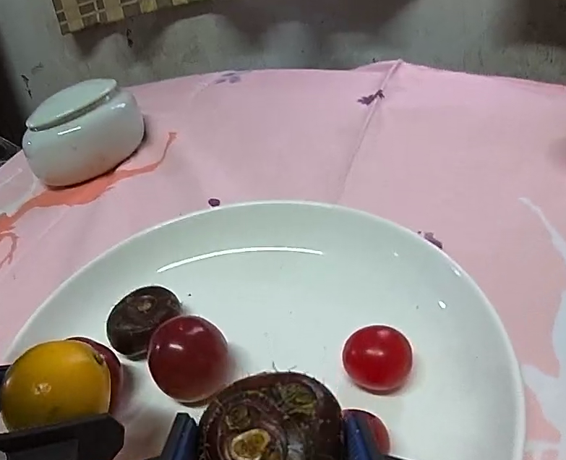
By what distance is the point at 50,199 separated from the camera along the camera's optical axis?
1.395 feet

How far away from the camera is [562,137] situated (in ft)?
1.170

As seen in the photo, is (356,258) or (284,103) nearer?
(356,258)

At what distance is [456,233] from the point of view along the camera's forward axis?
27.7cm

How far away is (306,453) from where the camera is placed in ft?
0.321

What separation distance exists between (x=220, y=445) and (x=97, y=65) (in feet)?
4.354

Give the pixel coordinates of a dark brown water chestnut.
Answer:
(271, 456)

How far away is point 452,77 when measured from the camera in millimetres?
485

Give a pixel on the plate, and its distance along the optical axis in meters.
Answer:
(280, 246), 0.265 meters

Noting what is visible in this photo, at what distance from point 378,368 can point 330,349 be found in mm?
38

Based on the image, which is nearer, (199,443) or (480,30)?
(199,443)

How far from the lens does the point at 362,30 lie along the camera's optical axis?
3.020 feet

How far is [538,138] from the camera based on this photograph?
35.8 cm

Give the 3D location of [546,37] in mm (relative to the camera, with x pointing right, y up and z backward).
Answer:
(552, 439, -767)

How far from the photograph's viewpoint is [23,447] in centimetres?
9.7

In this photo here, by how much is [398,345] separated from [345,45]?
916 millimetres

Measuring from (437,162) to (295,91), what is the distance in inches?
8.82

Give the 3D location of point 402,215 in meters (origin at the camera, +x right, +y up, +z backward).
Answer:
(0.081, 0.011, -0.298)

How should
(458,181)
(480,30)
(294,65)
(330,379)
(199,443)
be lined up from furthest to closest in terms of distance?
(294,65) → (480,30) → (458,181) → (330,379) → (199,443)
